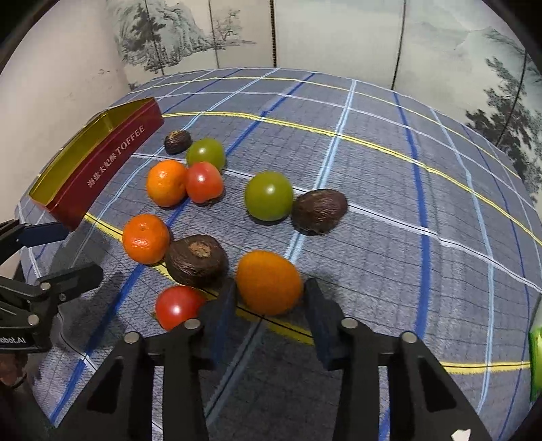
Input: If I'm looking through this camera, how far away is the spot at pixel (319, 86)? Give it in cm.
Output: Its depth is about 34.4 cm.
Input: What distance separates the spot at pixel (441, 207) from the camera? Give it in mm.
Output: That's 162 mm.
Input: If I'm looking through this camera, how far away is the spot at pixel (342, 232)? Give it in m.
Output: It's about 0.153 m away.
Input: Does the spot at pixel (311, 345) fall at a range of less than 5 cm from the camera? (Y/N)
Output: N
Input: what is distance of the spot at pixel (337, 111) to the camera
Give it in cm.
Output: Approximately 27.0 cm.
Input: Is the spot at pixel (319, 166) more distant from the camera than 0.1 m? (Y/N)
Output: Y
